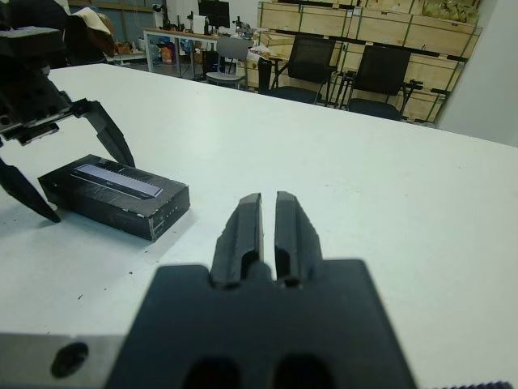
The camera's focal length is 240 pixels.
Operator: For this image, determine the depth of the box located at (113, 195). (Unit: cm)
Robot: 20.7
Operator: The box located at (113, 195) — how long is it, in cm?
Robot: 12.7
